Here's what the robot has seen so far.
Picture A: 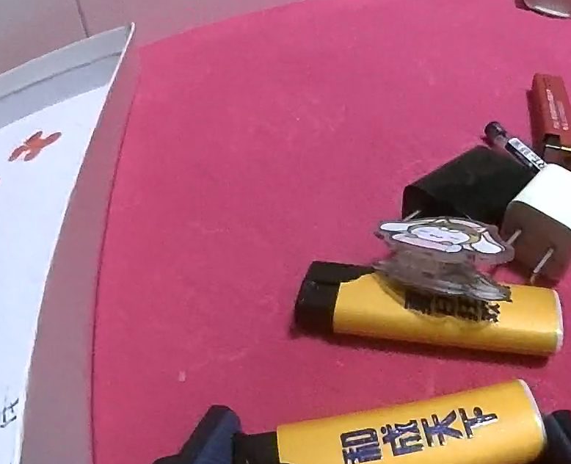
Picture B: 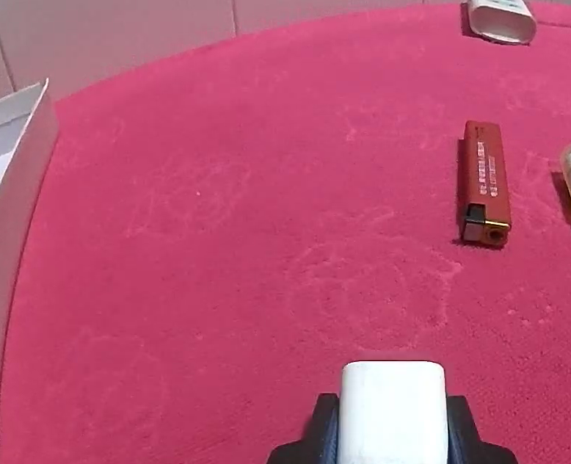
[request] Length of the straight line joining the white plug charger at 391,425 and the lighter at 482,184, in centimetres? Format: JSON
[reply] {"answer_cm": 11.4}
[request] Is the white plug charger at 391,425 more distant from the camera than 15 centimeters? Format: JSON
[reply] {"answer": false}
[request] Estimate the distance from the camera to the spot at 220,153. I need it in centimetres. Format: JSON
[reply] {"answer_cm": 22.7}
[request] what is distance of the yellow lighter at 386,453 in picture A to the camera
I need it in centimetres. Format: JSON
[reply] {"answer_cm": 9.2}
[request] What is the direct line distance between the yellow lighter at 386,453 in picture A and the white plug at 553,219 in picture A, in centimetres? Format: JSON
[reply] {"answer_cm": 8.5}
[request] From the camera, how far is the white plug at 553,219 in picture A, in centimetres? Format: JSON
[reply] {"answer_cm": 11.9}
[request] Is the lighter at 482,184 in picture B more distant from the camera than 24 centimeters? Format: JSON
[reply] {"answer": false}
